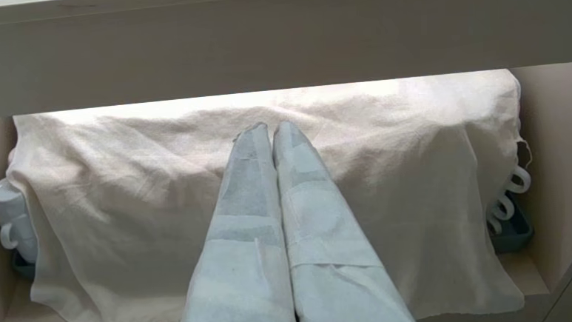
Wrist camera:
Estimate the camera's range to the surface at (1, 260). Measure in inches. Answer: 26.9 in
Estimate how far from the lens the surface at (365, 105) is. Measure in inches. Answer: 27.2 in
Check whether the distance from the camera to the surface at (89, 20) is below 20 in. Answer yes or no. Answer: Yes
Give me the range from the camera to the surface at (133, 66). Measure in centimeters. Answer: 38.6 cm
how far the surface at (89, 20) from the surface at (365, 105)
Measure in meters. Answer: 0.426 m
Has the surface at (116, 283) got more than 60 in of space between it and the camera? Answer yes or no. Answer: No
